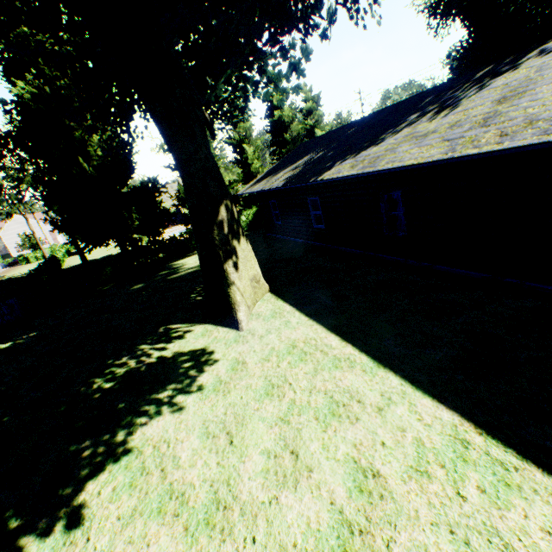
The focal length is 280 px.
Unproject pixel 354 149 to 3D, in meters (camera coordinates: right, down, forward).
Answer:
(3.21, -5.14, 11.23)

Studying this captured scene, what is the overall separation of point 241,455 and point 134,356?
591 cm

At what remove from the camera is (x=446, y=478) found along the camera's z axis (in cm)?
368

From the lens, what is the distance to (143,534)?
402cm

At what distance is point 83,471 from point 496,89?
13.6m

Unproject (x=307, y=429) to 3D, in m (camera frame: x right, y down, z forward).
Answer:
(0.56, 2.73, 4.91)

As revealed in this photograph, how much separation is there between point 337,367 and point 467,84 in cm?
1062

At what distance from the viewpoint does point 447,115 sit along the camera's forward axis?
8.30m

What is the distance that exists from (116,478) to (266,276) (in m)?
9.06

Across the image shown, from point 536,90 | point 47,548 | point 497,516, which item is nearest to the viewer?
point 497,516

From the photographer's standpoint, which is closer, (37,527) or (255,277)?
(37,527)

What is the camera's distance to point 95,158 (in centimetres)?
2370

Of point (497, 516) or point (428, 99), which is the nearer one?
point (497, 516)

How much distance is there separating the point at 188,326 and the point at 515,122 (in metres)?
10.5

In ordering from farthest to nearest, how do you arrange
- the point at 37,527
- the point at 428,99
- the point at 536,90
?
the point at 428,99 > the point at 536,90 > the point at 37,527

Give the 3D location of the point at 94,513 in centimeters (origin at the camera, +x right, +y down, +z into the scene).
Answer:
(-296, 387, 450)

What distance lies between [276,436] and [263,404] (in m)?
0.84

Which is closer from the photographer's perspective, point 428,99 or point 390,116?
point 428,99

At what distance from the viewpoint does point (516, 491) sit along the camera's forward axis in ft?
11.1

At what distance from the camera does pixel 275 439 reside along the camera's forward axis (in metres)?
4.89

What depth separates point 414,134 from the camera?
337 inches

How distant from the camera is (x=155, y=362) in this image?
27.5 feet

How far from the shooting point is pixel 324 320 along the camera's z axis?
26.5 ft
